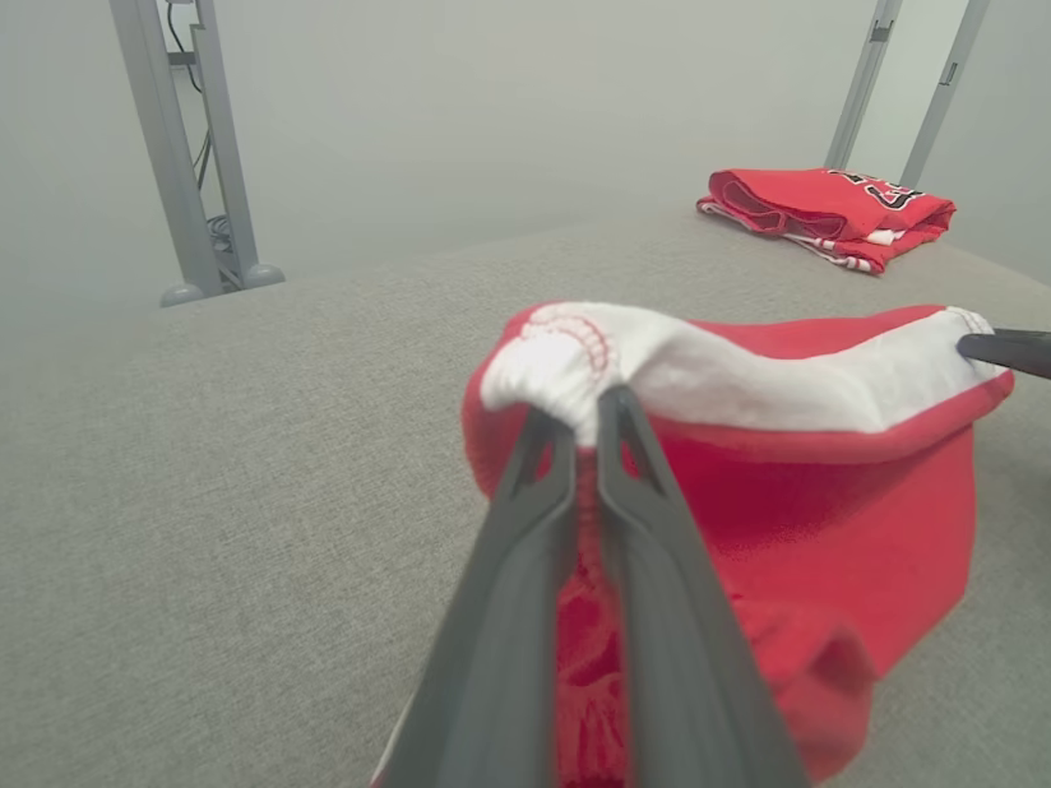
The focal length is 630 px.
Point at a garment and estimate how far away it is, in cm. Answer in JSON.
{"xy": [860, 218], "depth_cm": 52.1}
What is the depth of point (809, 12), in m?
0.924
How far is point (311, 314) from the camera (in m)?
0.358
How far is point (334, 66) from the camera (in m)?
0.596
